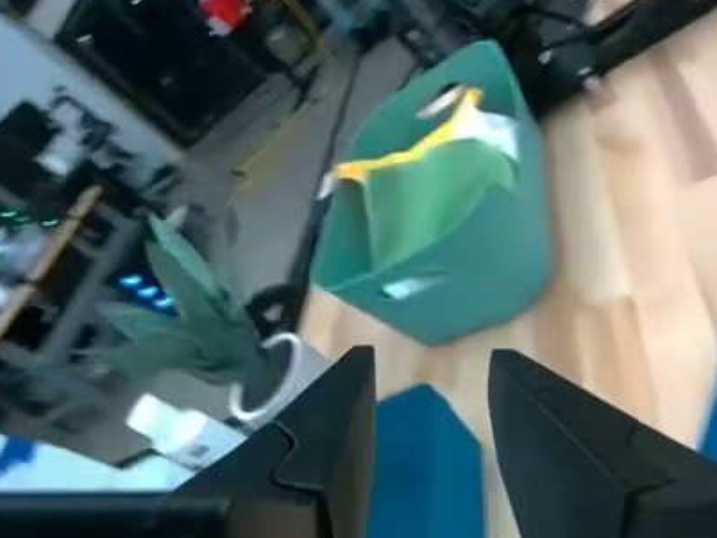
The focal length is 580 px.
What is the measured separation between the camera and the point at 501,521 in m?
0.38

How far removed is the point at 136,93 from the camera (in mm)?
5063

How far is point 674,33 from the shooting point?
1.838 ft

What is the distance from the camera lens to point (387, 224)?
1.673ft

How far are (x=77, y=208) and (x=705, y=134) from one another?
3.97 meters

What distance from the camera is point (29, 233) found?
3.73m

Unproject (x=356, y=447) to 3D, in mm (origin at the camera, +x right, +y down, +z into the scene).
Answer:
(0, 24, 77)

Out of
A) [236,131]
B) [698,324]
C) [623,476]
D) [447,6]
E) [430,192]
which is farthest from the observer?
[236,131]

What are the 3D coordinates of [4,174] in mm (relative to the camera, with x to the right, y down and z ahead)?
(-2357, -630, 3949)

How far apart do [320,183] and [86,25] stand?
2774 millimetres

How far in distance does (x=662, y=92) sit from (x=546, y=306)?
23.8 centimetres

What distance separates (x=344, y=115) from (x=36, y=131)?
2.20 m

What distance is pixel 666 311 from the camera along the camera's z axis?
0.38m

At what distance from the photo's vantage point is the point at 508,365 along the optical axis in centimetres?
9.5

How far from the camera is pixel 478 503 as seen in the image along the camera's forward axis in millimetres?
388

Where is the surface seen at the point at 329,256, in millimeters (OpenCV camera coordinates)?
(-26, -11, 537)

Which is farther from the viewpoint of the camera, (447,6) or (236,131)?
(236,131)

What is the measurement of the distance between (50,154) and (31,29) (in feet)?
4.44

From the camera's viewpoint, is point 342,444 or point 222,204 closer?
point 342,444

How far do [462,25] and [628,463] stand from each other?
24.08 inches

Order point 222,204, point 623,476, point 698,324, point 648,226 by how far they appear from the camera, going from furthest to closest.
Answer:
1. point 222,204
2. point 648,226
3. point 698,324
4. point 623,476

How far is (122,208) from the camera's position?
13.437ft

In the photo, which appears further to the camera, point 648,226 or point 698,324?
point 648,226
